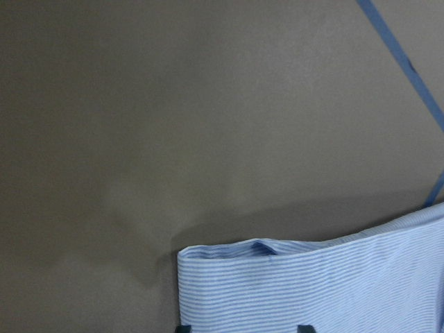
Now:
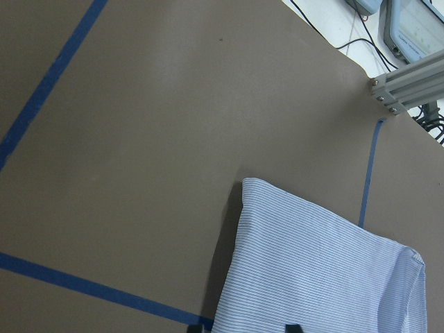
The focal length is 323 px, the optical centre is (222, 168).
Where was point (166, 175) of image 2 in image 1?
out of view
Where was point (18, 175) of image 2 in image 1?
out of view
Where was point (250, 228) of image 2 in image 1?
out of view
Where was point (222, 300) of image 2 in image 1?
out of view
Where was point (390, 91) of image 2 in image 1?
out of view
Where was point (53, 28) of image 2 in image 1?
out of view
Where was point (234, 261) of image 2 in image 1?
out of view
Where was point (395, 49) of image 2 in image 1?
out of view
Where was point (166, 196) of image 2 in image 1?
out of view
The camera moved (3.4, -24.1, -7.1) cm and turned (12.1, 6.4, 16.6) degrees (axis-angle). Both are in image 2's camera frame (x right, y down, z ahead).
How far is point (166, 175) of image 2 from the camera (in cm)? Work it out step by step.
Same point in image 1: out of view, so can't triangulate
Depth by eye ≈ 30.1 cm
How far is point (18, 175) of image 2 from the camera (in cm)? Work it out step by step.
Same point in image 1: out of view, so can't triangulate
Depth by eye ≈ 24.0 cm
